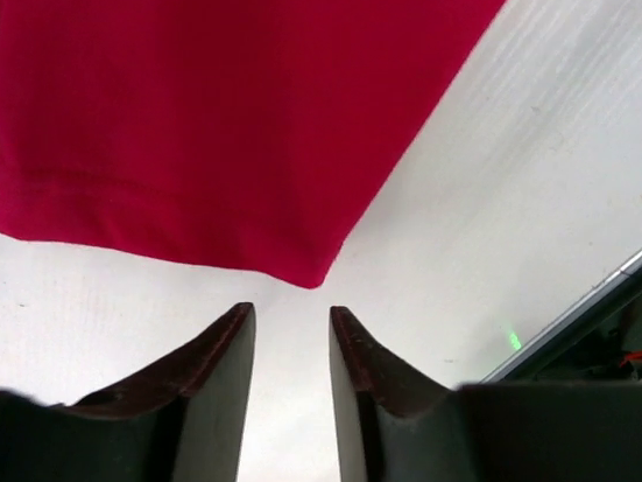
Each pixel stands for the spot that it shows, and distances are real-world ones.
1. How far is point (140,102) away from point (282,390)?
Roughly 0.170 m.
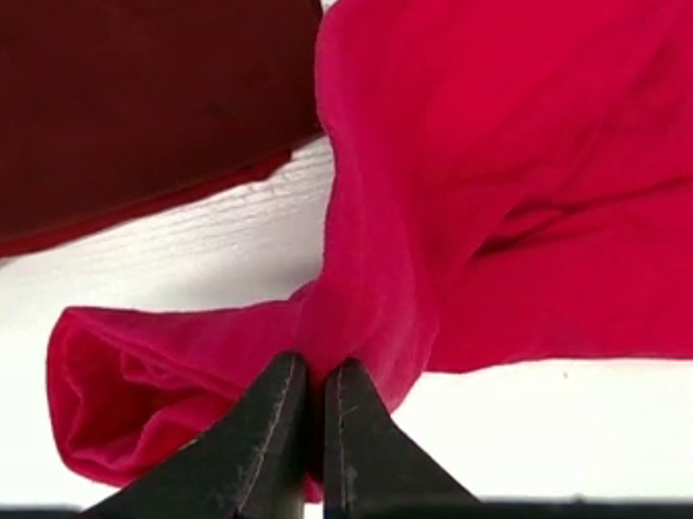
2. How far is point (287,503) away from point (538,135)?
Roughly 0.298 m.
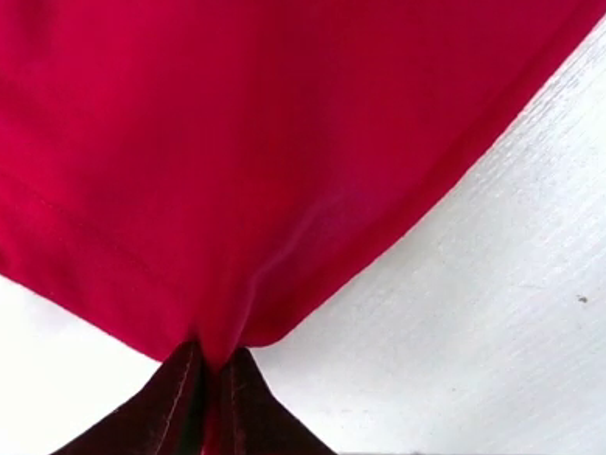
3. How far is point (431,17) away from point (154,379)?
Roughly 0.083 m.
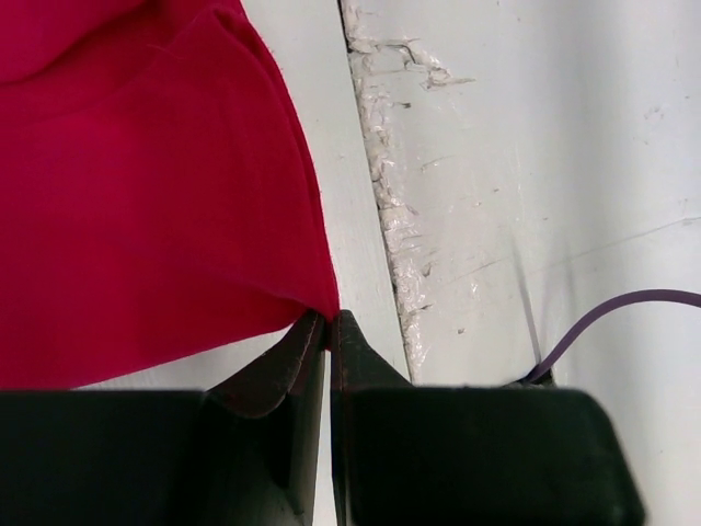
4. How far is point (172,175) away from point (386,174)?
Roughly 0.130 m.
